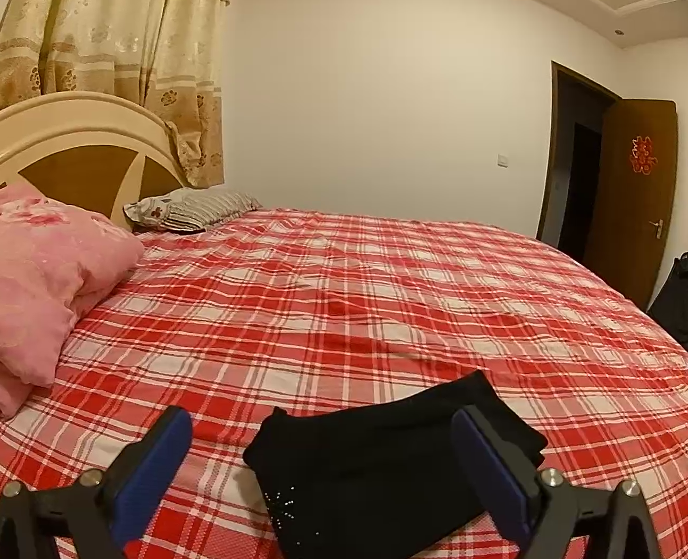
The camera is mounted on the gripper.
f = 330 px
Q: please estimate depth for the spot at [288, 370]
A: Around 41.7 cm
Q: Answer this for the image: the spot at [472, 147] closer to the camera than the spot at [321, 232]? Answer yes or no.
A: No
Q: Compute the norm of the vector from the spot at [472, 147] to the spot at [288, 370].
A: Around 235.9 cm
Q: For this image, determine the depth of the spot at [510, 80].
A: Around 198.0 cm
Q: How far does the spot at [457, 473] lie from the point of view of this shot?
A: Around 26.5 cm
